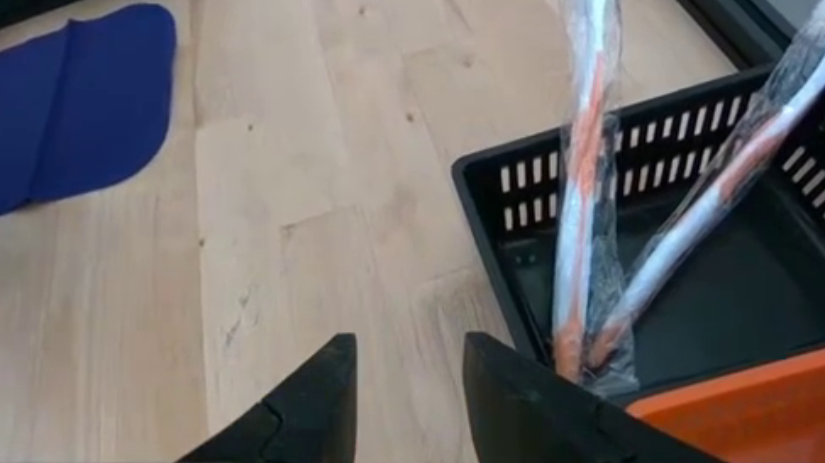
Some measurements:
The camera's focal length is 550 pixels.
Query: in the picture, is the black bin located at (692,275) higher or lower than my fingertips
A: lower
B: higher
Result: B
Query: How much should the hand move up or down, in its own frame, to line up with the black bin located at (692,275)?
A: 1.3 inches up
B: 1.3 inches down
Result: B
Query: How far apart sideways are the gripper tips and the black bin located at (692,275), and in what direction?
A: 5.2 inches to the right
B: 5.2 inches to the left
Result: A
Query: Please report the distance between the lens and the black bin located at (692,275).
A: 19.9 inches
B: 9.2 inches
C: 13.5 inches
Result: B
